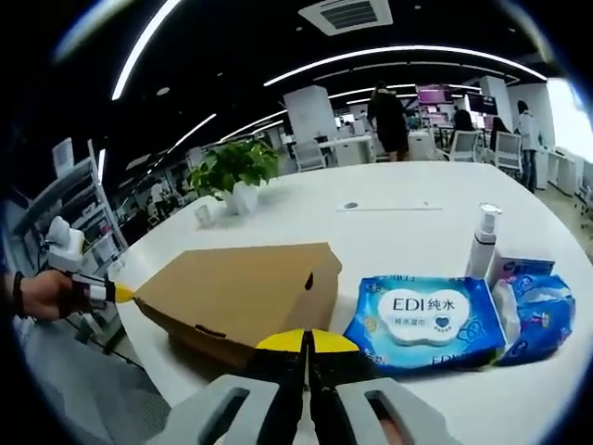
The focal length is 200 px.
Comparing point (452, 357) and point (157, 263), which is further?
point (157, 263)

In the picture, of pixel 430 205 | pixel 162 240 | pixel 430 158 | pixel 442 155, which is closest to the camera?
pixel 430 205

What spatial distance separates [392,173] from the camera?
0.736m

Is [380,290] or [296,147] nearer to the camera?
[380,290]

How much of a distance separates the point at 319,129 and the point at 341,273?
5.689 metres

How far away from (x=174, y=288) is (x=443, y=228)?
484 mm

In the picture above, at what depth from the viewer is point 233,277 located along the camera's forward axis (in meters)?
0.212

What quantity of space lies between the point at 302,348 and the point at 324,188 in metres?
0.731

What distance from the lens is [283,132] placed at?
5.376 metres

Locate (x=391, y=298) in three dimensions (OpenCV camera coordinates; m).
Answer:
(0.101, 0.072, 0.206)

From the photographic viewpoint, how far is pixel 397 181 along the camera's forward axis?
2.108 feet

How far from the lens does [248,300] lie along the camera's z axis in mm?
170

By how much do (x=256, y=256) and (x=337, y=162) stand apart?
326.2 cm

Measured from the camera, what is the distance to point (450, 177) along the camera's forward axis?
564mm

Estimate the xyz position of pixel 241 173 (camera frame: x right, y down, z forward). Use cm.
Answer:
(-22.8, -23.0, 65.5)

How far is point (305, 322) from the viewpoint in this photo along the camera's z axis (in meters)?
0.169

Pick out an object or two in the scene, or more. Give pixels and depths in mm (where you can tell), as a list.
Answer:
- blue wet-wipe pack (422,319): 167 mm
- pump bottle (479,240)

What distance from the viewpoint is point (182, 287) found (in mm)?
212
